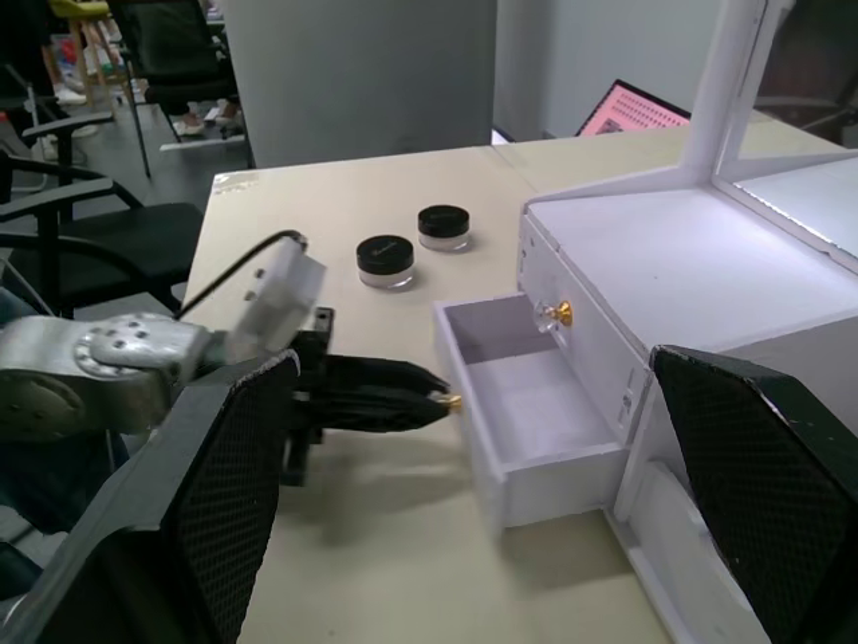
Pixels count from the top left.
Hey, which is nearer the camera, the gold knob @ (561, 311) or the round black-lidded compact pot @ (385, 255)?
The gold knob is the nearer one.
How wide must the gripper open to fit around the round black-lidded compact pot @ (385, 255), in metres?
Something like 0.052 metres.
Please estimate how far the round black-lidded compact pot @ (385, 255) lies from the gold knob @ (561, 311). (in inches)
Roughly 9.1 inches.
